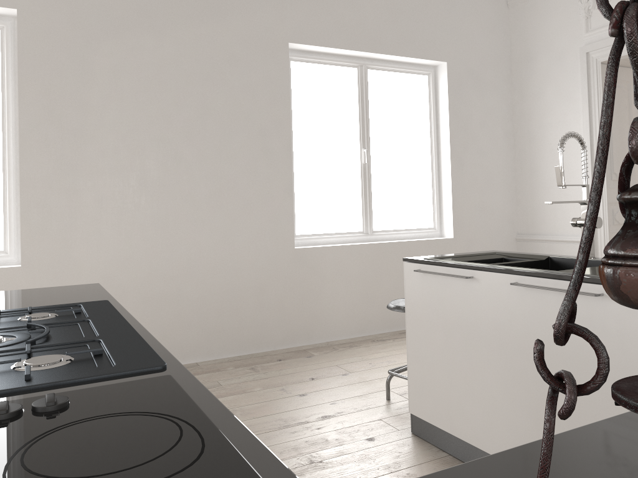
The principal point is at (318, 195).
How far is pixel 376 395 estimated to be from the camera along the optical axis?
3.36 m

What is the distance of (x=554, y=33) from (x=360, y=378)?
12.9ft

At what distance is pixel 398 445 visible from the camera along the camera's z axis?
2.64m

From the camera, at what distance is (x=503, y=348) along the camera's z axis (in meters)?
2.23

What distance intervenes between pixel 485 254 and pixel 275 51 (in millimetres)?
2672

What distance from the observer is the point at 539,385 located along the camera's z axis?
81.5 inches

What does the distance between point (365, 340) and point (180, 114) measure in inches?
96.2

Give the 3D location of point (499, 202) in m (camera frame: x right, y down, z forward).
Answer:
(1.91, 0.08, 5.80)

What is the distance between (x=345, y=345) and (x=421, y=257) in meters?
2.10

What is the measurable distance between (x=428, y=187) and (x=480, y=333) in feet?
11.2

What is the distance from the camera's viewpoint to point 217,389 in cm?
358

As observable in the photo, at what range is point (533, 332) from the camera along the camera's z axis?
209cm

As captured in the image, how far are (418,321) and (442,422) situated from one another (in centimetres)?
47

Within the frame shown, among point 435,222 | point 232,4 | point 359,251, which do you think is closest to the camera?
point 232,4

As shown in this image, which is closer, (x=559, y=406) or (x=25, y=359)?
(x=25, y=359)

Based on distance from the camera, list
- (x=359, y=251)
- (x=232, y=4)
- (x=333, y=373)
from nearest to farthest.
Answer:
1. (x=333, y=373)
2. (x=232, y=4)
3. (x=359, y=251)

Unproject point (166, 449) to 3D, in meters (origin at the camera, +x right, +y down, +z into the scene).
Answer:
(-0.16, 0.27, 0.59)

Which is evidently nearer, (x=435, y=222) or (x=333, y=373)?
(x=333, y=373)

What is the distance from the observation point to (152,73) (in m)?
4.20

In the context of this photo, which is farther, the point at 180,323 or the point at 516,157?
the point at 516,157

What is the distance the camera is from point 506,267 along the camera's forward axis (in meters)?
2.26

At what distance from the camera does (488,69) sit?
5797mm

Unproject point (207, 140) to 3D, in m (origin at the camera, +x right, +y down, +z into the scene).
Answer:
(-0.88, -0.43, 4.38)
